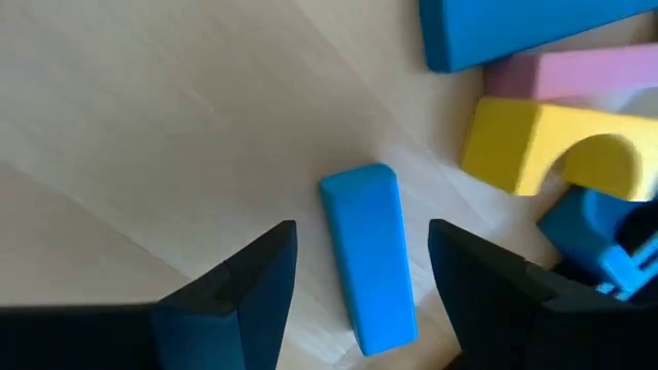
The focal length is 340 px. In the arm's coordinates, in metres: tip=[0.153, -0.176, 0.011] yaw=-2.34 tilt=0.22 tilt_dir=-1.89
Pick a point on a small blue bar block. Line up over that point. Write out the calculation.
Small blue bar block: at (370, 262)
Where the gripper would land: (355, 232)
Error right in the image ≈ 0.007 m
Error up in the image ≈ -0.013 m
Image right, in the arm's axes = (cos(yaw), sin(yaw)) = (cos(-2.34), sin(-2.34)) = (-0.696, -0.718)
Image up, in the arm's axes = (-sin(yaw), cos(yaw)) = (0.718, -0.696)
Move = error right * image right + error up * image up = 0.007 * (-0.696, -0.718) + (-0.013) * (0.718, -0.696) = (-0.014, 0.004) m
Target = tip + move = (0.153, -0.176) + (-0.014, 0.004) = (0.139, -0.172) m
Length of the move = sqrt((-0.014)^2 + 0.004^2) = 0.015 m
Lined up before the move (within 0.02 m)? 0.015 < 0.02, so yes
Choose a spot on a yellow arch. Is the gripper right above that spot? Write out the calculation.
Yellow arch: at (546, 154)
Where the gripper would land: (355, 232)
Error right in the image ≈ 0.058 m
Error up in the image ≈ 0.028 m
Image right, in the arm's axes = (cos(yaw), sin(yaw)) = (cos(-2.34), sin(-2.34)) = (-0.696, -0.718)
Image up, in the arm's axes = (-sin(yaw), cos(yaw)) = (0.718, -0.696)
Move = error right * image right + error up * image up = 0.058 * (-0.696, -0.718) + 0.028 * (0.718, -0.696) = (-0.020, -0.061) m
Target = tip + move = (0.153, -0.176) + (-0.020, -0.061) = (0.133, -0.237) m
Length of the move = sqrt((-0.020)^2 + (-0.061)^2) = 0.064 m
Lined up (within 0.02 m)? 0.064 >= 0.02, so no
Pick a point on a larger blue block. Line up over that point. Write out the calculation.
Larger blue block: at (534, 25)
Where the gripper would land: (355, 232)
Error right in the image ≈ 0.056 m
Error up in the image ≈ 0.068 m
Image right, in the arm's axes = (cos(yaw), sin(yaw)) = (cos(-2.34), sin(-2.34)) = (-0.696, -0.718)
Image up, in the arm's axes = (-sin(yaw), cos(yaw)) = (0.718, -0.696)
Move = error right * image right + error up * image up = 0.056 * (-0.696, -0.718) + 0.068 * (0.718, -0.696) = (0.010, -0.088) m
Target = tip + move = (0.153, -0.176) + (0.010, -0.088) = (0.163, -0.264) m
Length of the move = sqrt(0.010^2 + (-0.088)^2) = 0.089 m
Lined up before the move (within 0.02 m)? 0.089 >= 0.02, so no
